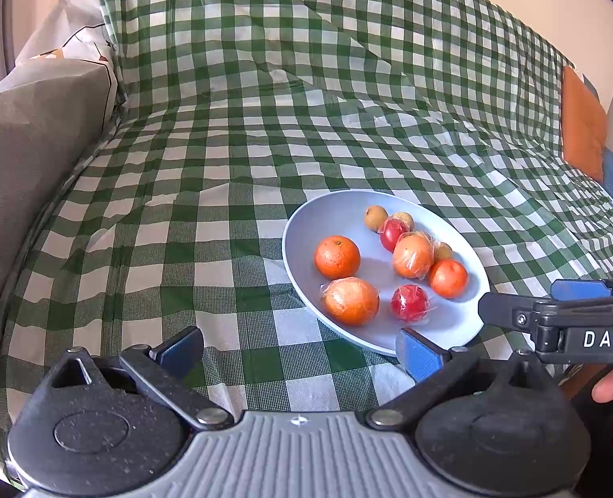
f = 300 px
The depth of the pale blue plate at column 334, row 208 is 11.9 inches.
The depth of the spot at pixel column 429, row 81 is 23.7 inches.
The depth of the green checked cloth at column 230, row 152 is 15.5 inches.
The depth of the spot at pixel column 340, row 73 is 21.6 inches.
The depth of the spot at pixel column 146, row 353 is 3.4 inches.
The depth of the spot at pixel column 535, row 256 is 13.0 inches.
